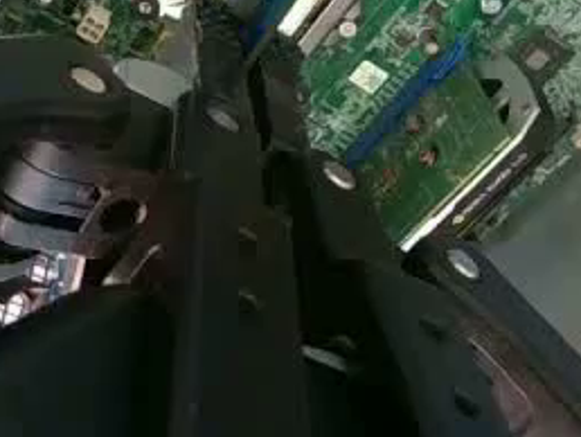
(1) Quick one: depth of pixel (476,172)?
Solution: 32.1 cm
(2) Would pixel (356,372) be more than 5 cm from the camera in this shot? Reply YES or NO.
Solution: YES
(3) How far from the camera would you say pixel (541,379) is?
Solution: 11.1 cm
(4) What's the distance to pixel (399,386) from the camera position?
Solution: 8.8 cm
(5) Which is closest to the camera between pixel (462,201) and pixel (431,287)?
Solution: pixel (431,287)
